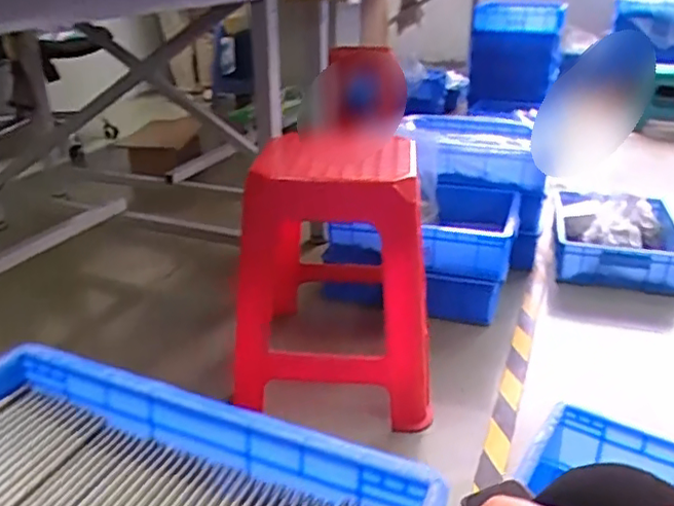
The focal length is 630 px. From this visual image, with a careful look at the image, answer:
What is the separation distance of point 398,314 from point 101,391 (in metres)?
0.575

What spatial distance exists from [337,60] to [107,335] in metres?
1.009

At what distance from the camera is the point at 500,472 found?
1.010 meters

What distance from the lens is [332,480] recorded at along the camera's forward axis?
1.535 ft

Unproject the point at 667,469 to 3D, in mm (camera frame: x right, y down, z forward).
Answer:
(404, 264, 772)

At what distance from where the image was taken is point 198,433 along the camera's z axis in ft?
1.662

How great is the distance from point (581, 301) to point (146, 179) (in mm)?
1201

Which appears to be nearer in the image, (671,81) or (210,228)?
(210,228)

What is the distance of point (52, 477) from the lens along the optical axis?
0.492m

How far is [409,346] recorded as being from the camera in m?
1.045

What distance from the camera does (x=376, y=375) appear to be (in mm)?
1049

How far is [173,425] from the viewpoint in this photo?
51.6 cm

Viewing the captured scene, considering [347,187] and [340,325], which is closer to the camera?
[347,187]

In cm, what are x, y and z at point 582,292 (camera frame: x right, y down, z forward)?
(54.9, 8.9, 141.5)

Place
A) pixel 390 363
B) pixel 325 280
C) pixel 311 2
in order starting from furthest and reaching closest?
1. pixel 311 2
2. pixel 325 280
3. pixel 390 363

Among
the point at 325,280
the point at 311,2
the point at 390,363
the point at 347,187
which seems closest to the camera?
the point at 347,187

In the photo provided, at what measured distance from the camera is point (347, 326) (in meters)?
1.315

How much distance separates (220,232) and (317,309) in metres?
0.338

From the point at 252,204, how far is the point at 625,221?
101.9cm

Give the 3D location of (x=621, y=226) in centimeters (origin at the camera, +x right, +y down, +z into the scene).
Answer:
(69.3, -6.4, 154.1)

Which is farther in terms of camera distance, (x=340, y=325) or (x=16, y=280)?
(x=16, y=280)

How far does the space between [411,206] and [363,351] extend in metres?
0.450

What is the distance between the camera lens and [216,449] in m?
0.503
